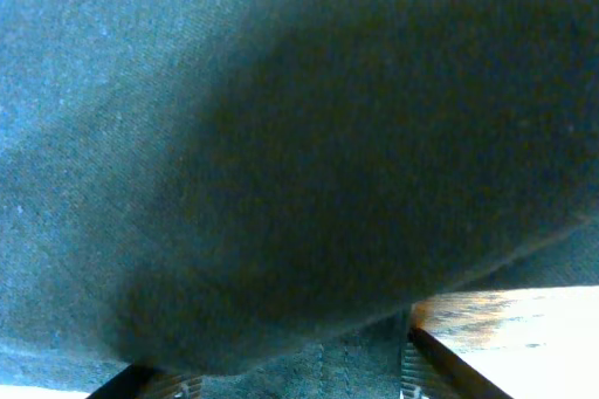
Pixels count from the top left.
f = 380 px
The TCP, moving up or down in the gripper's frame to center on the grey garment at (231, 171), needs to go 44 millimeters up.
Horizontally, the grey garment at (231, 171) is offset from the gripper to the left.
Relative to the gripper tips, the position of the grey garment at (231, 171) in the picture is higher.
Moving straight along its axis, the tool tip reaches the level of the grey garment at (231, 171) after 8 millimeters.
